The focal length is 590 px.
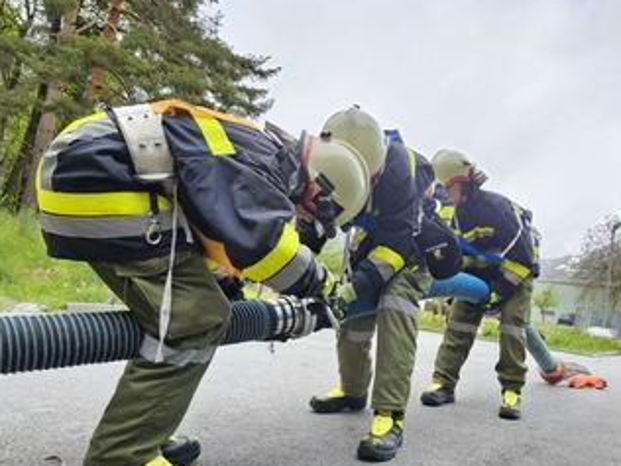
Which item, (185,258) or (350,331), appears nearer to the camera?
(185,258)

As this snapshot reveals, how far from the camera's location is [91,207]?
181cm

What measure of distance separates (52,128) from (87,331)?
546 inches

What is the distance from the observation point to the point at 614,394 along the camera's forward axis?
5.01 meters

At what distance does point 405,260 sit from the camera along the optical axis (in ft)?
9.47

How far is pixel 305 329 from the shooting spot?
8.09 ft

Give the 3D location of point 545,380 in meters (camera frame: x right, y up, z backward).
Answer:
(2.31, -1.45, -5.47)

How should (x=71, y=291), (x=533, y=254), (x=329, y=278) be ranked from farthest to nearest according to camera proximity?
(x=71, y=291) > (x=533, y=254) > (x=329, y=278)

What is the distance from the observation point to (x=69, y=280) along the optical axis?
9.98 metres

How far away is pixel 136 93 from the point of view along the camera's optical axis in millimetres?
14252

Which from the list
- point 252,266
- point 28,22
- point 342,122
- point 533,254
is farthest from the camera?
point 28,22

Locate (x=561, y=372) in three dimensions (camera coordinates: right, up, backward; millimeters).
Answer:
(2448, -1360, -5412)

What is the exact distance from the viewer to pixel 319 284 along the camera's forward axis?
2045 mm

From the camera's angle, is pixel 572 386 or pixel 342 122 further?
pixel 572 386

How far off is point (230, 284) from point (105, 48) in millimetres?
11884

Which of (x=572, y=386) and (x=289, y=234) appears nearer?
(x=289, y=234)

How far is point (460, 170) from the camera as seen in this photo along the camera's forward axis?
13.5 ft

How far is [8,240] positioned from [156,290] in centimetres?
1007

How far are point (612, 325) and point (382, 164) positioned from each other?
33.5 metres

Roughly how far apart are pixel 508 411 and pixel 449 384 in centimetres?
61

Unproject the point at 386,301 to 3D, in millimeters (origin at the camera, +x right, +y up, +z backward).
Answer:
(393, -356, -2982)

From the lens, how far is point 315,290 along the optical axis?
2.05 meters

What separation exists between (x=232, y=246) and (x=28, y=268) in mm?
9104
